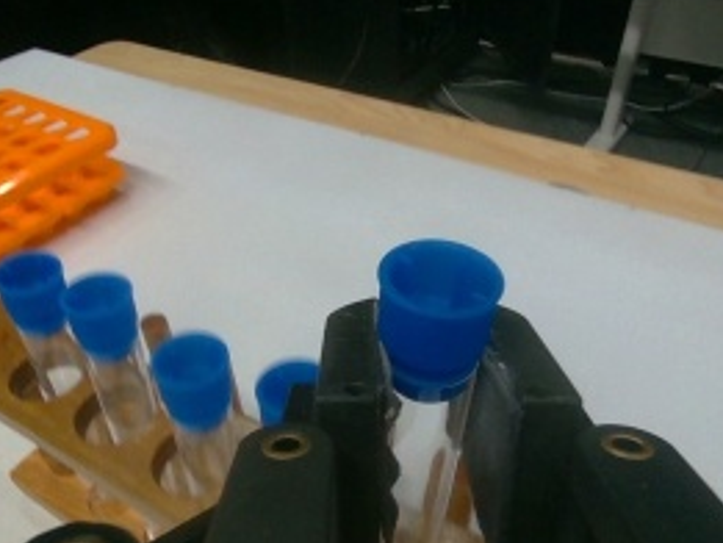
To get to the test tube near 26,275, must the blue cap near 189,361 move right or left in the picture? Answer: Left
With respect to the picture, does the test tube near 26,275 head down or up to reach the blue cap near 189,361? Answer: Down
Hey, can you tell me if the blue cap near 189,361 is narrower than 3.3 cm? Answer: Yes
Going from the blue-capped tube near 101,297 to the blue cap near 189,361, what are the camera-frame left/right, up/down and forward/back distances? In centimeters, please. Answer: Right by 2.7 cm, down by 1.4 cm and back by 1.9 cm
